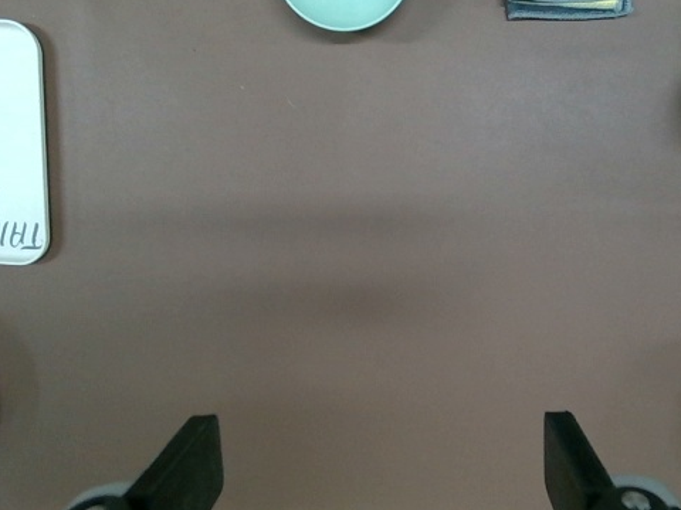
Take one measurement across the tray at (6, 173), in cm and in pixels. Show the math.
Physical span ≈ 26.7 cm
Edge pixels: (6, 20), (6, 264)
Span in pixels = 264 - 20 = 244 px
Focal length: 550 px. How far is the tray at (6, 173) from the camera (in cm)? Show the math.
Depth = focal length × physical span / span in pixels = 550 × 26.7 / 244 = 60.2 cm
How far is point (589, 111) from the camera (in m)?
0.568
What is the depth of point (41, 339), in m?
0.633
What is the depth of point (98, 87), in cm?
59.2
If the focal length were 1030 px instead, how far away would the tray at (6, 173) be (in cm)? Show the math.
Depth = focal length × physical span / span in pixels = 1030 × 26.7 / 244 = 112.7 cm
